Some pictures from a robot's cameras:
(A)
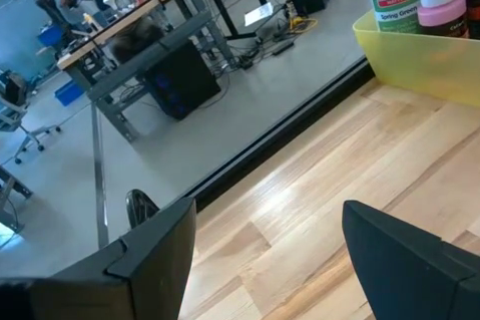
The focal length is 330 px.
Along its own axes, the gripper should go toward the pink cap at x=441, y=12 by 0.15 meters to the right and 0.08 meters up.
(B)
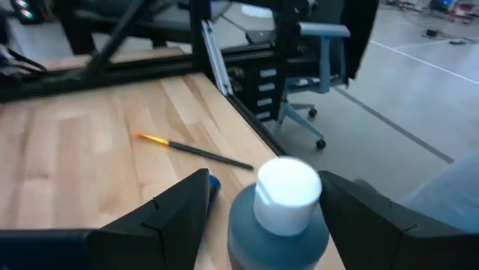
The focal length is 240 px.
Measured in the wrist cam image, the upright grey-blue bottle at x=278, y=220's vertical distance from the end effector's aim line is 0.01 meters down.
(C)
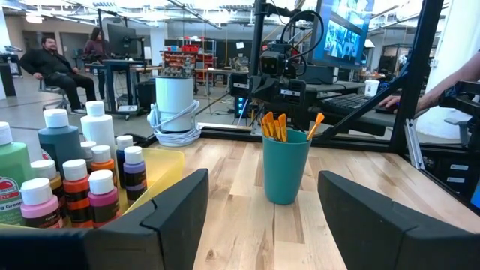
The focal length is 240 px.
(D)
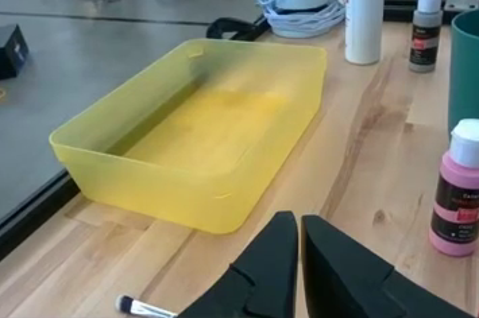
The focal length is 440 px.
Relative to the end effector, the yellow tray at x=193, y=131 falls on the left.
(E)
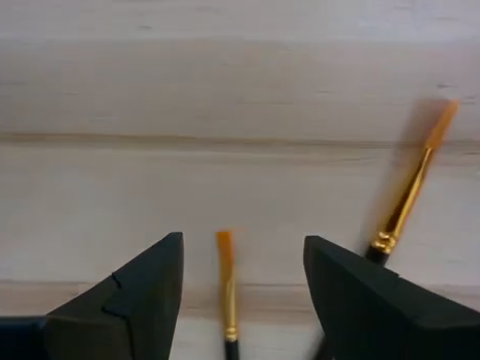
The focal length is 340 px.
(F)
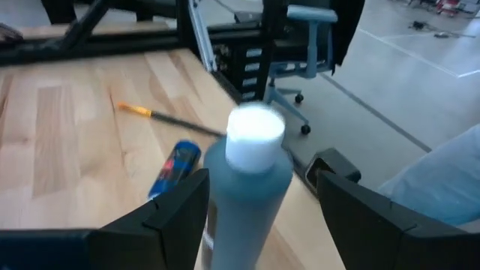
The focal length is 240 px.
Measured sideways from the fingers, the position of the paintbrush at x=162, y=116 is 0.13 meters to the left.
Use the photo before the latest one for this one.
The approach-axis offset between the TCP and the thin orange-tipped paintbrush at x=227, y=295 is 0.01 meters.
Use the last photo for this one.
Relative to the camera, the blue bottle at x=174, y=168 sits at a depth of 0.25 meters.
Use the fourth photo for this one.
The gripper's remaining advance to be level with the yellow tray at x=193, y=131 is 0.38 meters.
